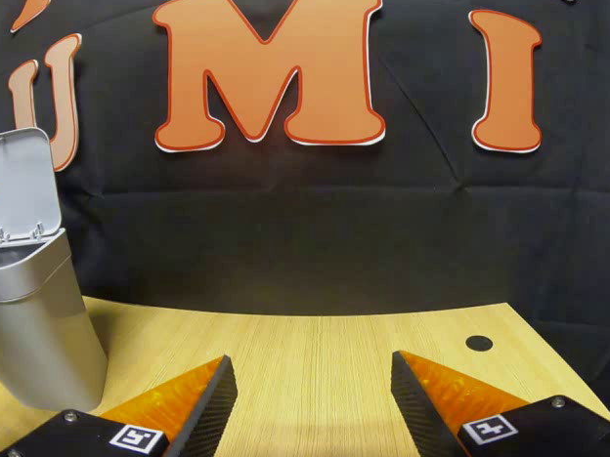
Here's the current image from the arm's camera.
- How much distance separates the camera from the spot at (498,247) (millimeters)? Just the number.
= 536
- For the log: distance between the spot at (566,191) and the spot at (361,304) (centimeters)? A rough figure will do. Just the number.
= 52
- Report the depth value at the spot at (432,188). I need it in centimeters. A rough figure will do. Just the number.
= 49
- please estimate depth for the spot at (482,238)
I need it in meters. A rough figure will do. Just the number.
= 0.53
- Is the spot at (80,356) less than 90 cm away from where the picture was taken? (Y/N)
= Y.
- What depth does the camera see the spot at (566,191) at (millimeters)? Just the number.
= 473
